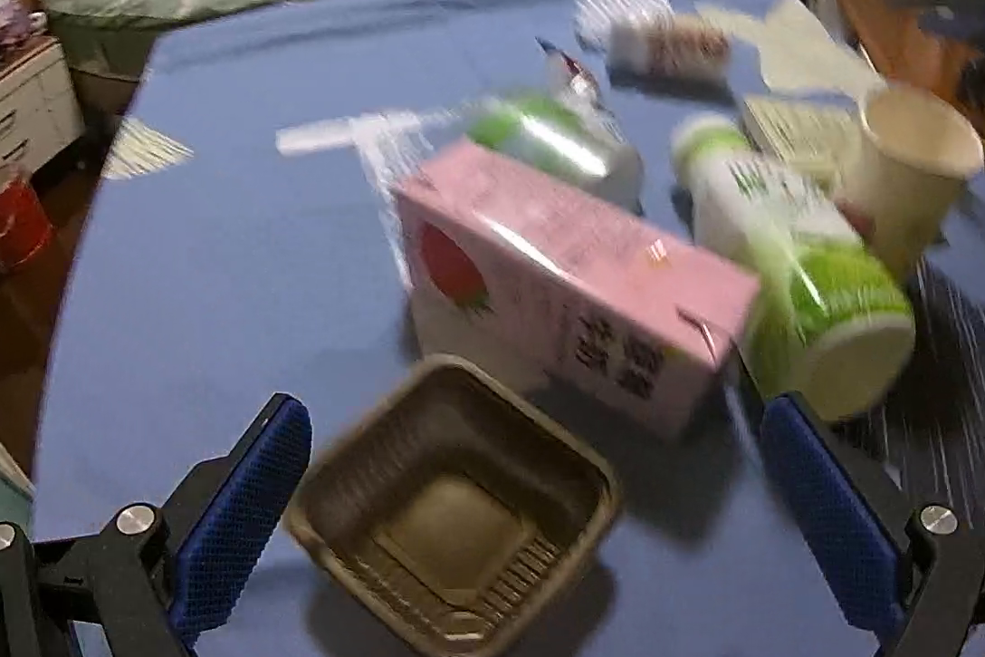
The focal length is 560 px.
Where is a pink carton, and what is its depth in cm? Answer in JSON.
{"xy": [632, 312], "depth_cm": 15.4}
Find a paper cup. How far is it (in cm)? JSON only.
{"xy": [908, 194], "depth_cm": 18.1}
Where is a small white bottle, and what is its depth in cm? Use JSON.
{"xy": [833, 329], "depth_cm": 14.8}
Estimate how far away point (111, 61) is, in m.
1.216
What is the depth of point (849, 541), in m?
0.070
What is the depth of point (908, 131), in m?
0.207
